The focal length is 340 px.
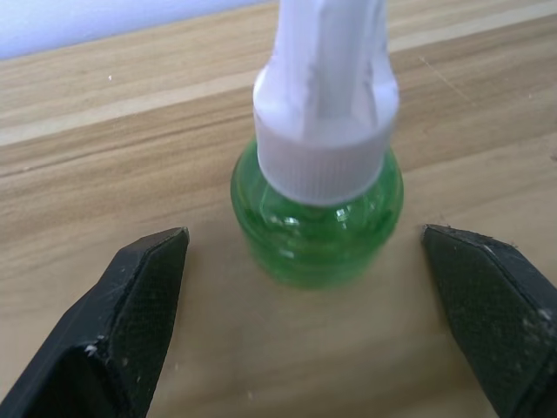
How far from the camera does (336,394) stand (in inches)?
3.32

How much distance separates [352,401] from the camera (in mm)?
84

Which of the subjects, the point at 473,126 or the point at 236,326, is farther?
the point at 473,126

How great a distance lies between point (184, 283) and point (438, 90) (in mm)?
118

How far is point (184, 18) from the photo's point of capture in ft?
0.600

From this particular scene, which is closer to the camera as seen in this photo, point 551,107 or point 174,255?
point 174,255

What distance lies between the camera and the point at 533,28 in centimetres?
14.8

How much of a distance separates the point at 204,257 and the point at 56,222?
5.4 cm

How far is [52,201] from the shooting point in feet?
0.385

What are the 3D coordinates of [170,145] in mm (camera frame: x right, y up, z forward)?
(-40, 23, 126)

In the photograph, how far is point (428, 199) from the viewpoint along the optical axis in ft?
0.362

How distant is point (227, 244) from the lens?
106 mm

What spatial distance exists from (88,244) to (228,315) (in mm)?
53

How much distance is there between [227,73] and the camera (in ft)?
0.472

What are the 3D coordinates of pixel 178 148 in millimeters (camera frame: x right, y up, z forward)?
(-37, 22, 126)

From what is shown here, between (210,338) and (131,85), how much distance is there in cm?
11.1

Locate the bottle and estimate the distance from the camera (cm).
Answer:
[317, 218], 7.5 cm
